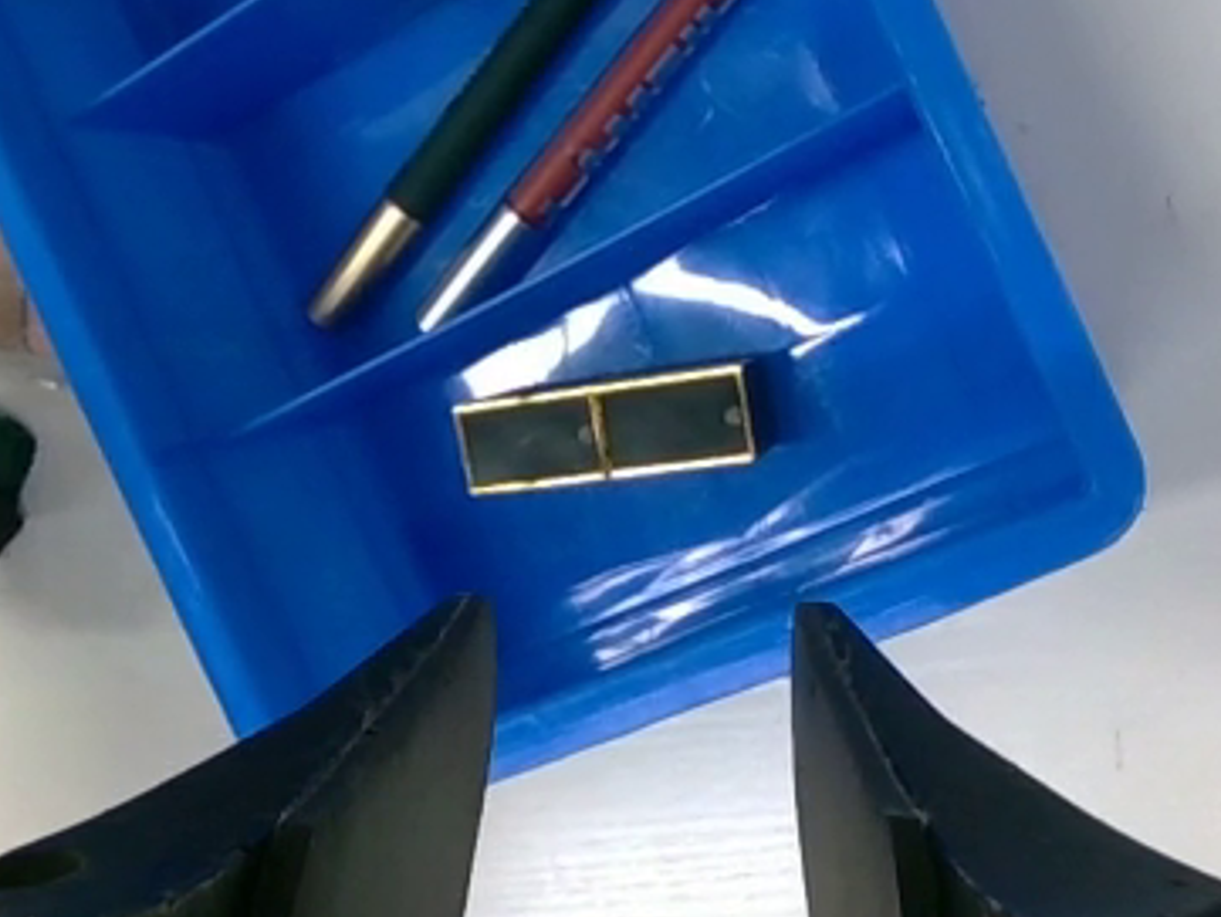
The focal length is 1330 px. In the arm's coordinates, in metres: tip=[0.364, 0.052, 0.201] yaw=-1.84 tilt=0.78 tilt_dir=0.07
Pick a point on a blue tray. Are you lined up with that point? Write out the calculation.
Blue tray: pixel (180, 79)
Going straight down, the gripper lands at: (907, 438)
Error right in the image ≈ -0.161 m
Error up in the image ≈ 0.082 m
Image right, in the arm's axes = (cos(yaw), sin(yaw)) = (cos(-1.84), sin(-1.84)) = (-0.266, -0.964)
Image up, in the arm's axes = (-sin(yaw), cos(yaw)) = (0.964, -0.266)
Move = error right × image right + error up × image up = -0.161 × (-0.266, -0.964) + 0.082 × (0.964, -0.266) = (0.122, 0.133) m
Goal = tip + move = (0.364, 0.052) + (0.122, 0.133) = (0.486, 0.185) m
Length of the move = √(0.122² + 0.133²) = 0.180 m
Lined up (within 0.02 m)? 0.180 ≥ 0.02, so no
